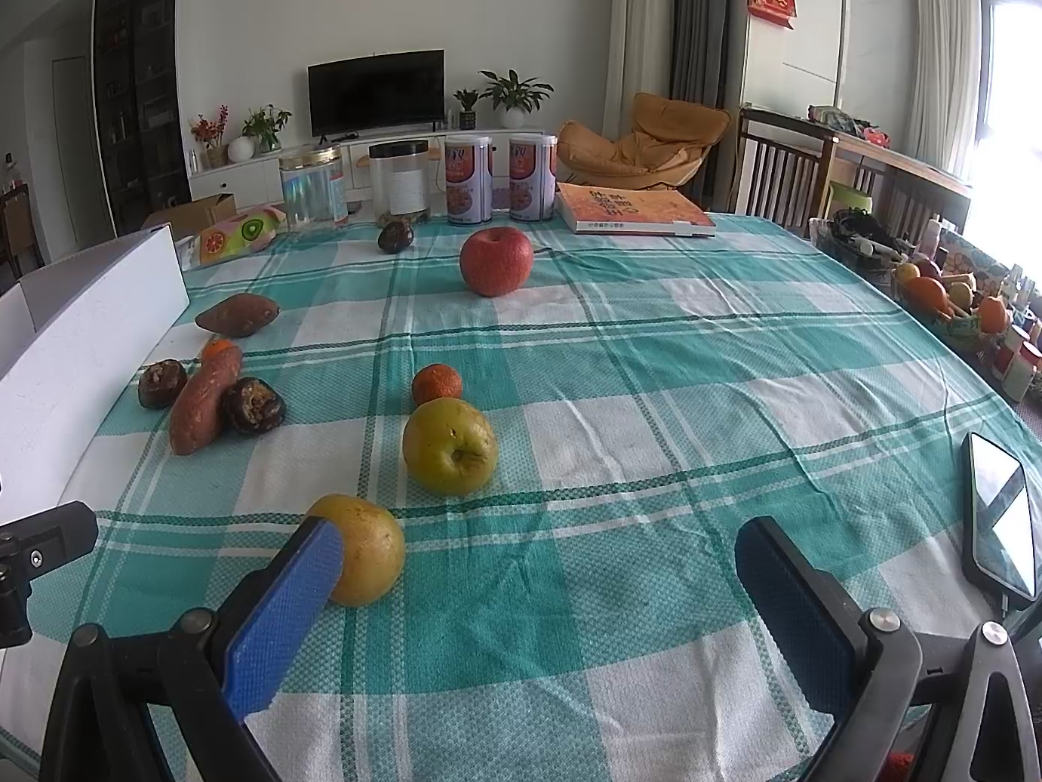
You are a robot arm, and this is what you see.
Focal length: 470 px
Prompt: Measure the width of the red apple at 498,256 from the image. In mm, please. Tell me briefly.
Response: 66 mm wide.

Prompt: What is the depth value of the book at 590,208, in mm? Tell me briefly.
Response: The depth is 591 mm.

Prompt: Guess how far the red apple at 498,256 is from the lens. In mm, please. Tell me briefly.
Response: About 396 mm.

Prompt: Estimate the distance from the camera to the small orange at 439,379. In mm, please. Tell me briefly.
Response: The camera is 282 mm from the small orange at 439,379.

